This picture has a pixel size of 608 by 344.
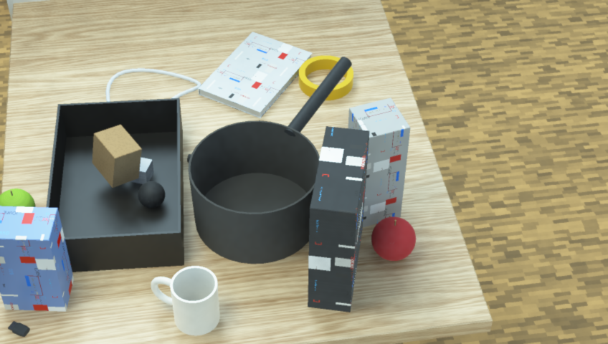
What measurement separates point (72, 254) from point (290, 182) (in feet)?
1.22

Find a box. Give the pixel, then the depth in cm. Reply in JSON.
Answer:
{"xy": [383, 158], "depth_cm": 156.1}

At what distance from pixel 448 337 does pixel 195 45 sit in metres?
0.94

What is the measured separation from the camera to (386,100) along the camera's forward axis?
1.58 m

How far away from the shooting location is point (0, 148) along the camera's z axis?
2.86m

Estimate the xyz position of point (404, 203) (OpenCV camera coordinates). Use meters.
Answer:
(0.162, 0.051, 1.695)

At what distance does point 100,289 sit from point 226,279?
0.19 meters

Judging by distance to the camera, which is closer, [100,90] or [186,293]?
[186,293]

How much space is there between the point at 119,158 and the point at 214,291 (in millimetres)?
290

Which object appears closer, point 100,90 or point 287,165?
point 287,165

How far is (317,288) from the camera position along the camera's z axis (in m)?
1.51

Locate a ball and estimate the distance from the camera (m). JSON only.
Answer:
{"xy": [151, 194], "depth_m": 1.648}

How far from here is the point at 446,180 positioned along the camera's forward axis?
2.79 metres

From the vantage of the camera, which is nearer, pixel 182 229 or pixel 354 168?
pixel 354 168

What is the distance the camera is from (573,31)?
3.25 m

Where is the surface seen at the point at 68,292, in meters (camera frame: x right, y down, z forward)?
(-0.344, 0.176, 1.546)

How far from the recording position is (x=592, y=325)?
246.1cm

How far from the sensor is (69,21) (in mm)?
2023

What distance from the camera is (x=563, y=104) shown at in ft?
9.87
